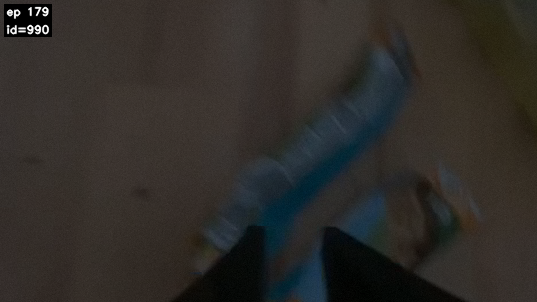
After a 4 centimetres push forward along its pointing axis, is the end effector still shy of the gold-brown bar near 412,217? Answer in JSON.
{"estimate": true}

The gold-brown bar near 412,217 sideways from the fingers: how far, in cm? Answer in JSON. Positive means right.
{"right_cm": 6.7}

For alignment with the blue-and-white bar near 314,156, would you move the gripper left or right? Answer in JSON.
{"estimate": "right"}

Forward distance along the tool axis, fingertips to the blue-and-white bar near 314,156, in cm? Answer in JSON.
{"estimate_cm": 6.8}

